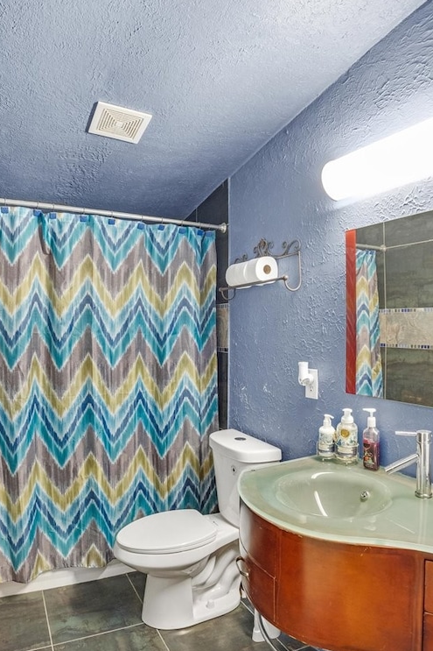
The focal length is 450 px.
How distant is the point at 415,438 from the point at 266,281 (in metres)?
0.96

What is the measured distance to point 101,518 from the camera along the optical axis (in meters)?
2.28

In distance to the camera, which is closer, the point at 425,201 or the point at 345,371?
the point at 425,201

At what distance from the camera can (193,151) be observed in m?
2.18

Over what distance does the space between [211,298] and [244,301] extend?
0.31 m

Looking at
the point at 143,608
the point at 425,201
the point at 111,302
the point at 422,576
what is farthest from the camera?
the point at 111,302

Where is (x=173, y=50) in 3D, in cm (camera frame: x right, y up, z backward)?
(-14, 89, -149)

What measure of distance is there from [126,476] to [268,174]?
1680 mm

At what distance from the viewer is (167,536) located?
1.88 meters

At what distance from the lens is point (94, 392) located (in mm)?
2287

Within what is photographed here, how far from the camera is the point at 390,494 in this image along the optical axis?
1.27 m

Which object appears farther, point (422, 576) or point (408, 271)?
point (408, 271)

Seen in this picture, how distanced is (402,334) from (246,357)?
99 cm

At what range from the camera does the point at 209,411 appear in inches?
101

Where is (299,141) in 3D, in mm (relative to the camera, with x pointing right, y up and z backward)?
(352, 778, -1934)

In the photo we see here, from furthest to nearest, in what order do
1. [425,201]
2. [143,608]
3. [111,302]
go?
[111,302]
[143,608]
[425,201]

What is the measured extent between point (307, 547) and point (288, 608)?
0.18m

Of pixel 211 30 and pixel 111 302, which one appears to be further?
pixel 111 302

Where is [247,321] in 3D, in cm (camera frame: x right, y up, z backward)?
(16, 2, -234)

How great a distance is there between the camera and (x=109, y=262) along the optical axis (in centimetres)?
236

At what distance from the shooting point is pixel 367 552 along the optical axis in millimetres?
991

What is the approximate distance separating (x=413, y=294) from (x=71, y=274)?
1.61 m

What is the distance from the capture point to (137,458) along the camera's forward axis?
2.39m
